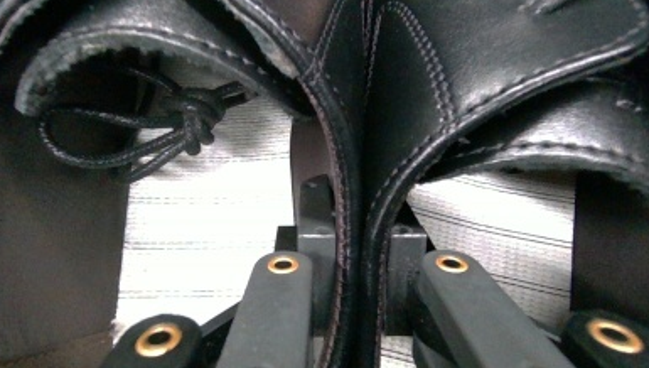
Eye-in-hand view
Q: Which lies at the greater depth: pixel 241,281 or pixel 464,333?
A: Pixel 241,281, I'd say.
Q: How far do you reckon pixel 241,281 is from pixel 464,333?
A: approx 13.1 cm
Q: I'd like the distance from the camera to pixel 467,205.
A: Somewhere near 16.7 cm.
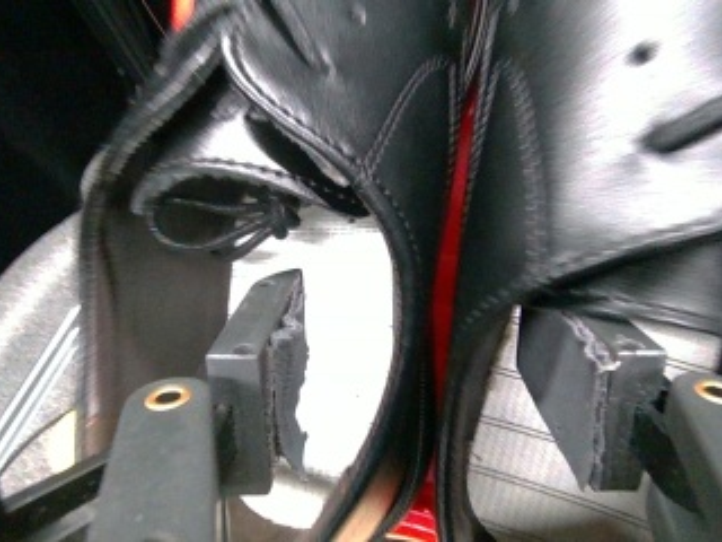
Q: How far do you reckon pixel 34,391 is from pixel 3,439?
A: approx 14.7 cm
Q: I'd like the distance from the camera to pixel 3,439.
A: Somewhere near 144.7 cm.
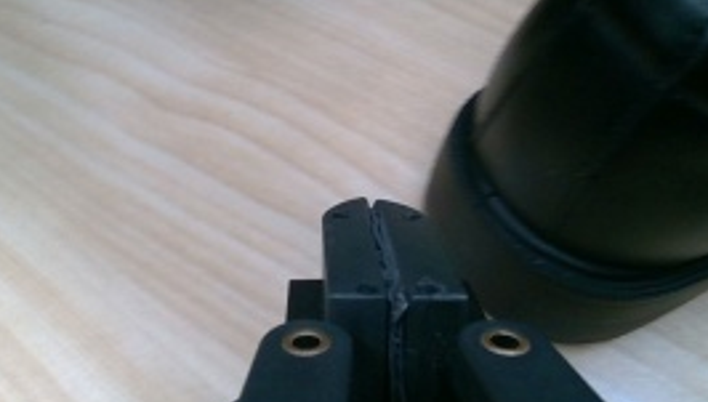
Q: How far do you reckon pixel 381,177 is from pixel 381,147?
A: approx 1.2 cm
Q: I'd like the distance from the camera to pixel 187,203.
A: Somewhere near 18.6 cm.
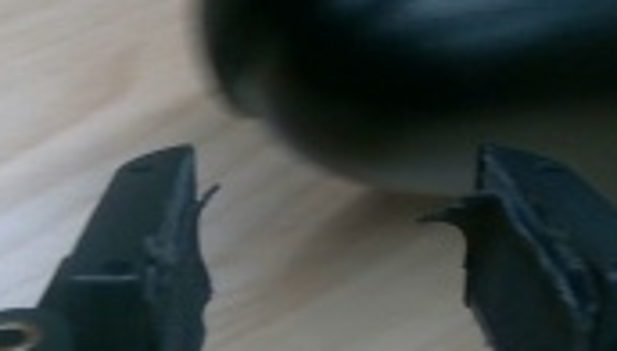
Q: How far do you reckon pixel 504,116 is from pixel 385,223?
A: approx 9.1 cm
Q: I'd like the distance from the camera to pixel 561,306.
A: Somewhere near 8.1 cm.
